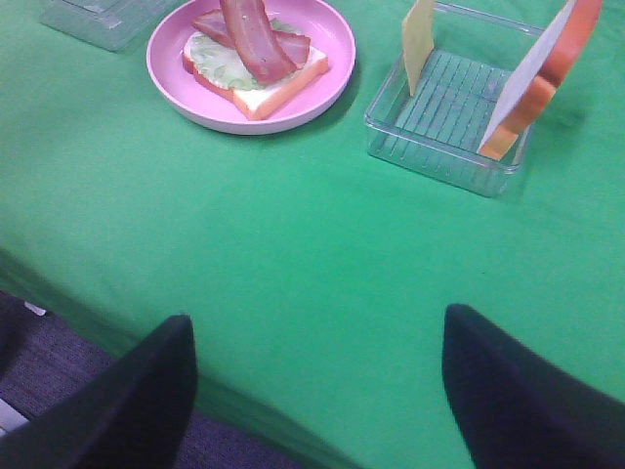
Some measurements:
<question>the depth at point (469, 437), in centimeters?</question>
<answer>10.6</answer>
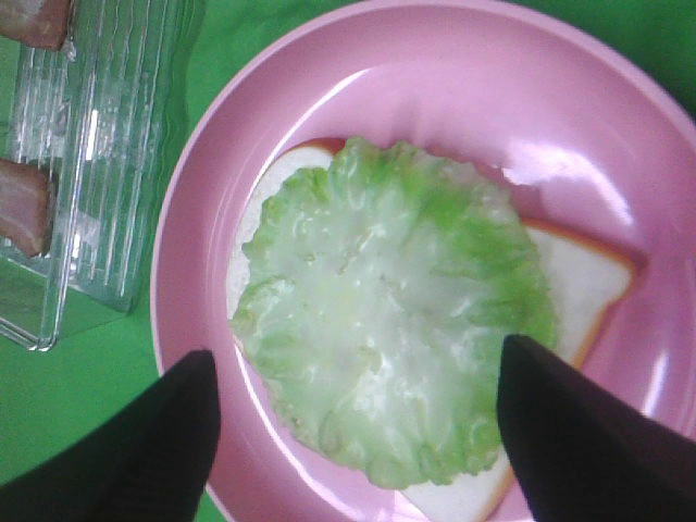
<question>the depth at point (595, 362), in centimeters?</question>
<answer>17.4</answer>
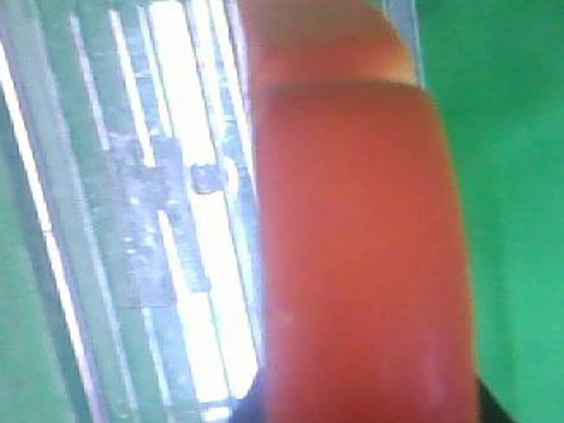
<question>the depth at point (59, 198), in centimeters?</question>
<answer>26.0</answer>
